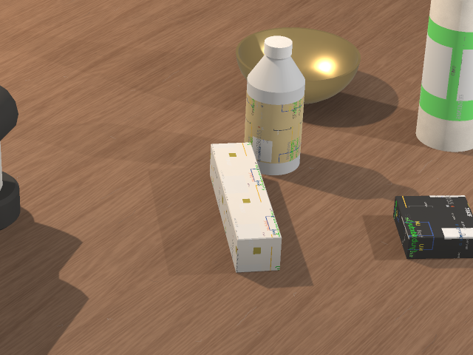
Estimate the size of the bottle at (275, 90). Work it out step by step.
Real size ~ 15.4 cm
Edges: (271, 175), (278, 36)
Size in the image = sqrt((278 - 271)**2 + (175 - 36)**2) = 139 px
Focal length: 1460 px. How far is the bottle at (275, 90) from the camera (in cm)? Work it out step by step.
Distance = focal length * real size / size in the image = 1460 * 15.4 / 139 = 161.8 cm
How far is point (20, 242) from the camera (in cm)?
147.2
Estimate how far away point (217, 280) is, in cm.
142.7
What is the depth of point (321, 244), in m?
1.489
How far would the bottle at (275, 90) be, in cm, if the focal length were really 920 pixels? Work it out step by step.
Distance = focal length * real size / size in the image = 920 * 15.4 / 139 = 101.9 cm
